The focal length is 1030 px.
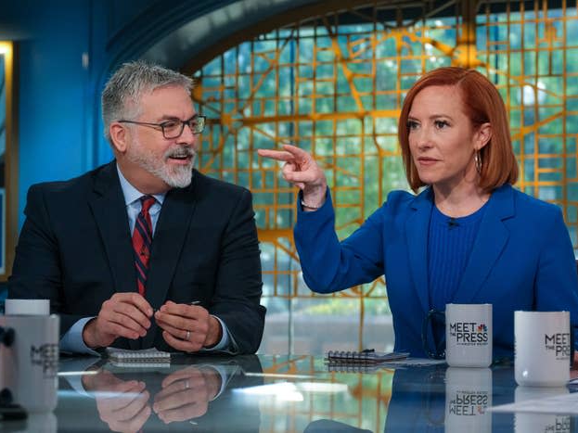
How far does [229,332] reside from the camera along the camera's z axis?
235 centimetres

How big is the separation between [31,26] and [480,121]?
3.66m

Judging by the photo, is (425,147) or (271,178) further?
(271,178)

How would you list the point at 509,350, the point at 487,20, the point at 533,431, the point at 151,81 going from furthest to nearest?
the point at 487,20, the point at 151,81, the point at 509,350, the point at 533,431

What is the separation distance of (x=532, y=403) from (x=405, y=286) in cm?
109

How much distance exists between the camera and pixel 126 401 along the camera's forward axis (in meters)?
1.36

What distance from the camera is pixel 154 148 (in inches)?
107

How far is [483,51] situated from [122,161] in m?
2.77

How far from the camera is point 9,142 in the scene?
548cm

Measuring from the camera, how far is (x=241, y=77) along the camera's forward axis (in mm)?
5531

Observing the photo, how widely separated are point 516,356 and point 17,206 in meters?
4.21

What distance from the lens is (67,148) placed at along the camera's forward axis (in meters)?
5.43

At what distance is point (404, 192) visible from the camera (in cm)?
261

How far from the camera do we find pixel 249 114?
548cm

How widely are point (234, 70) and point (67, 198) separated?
2.98m

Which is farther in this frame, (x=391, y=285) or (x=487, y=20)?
(x=487, y=20)

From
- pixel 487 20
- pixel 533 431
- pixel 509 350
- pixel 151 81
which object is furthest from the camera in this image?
pixel 487 20

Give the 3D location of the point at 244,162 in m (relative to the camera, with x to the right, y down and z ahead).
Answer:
(-0.24, -0.29, 5.48)

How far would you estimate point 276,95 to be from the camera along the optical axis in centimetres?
542

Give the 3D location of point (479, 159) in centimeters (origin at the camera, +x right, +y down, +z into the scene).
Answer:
(46, -14, 251)

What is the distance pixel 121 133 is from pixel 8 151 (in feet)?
9.29

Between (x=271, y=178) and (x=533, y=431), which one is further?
(x=271, y=178)

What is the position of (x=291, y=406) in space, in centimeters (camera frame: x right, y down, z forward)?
(0, 25, 134)
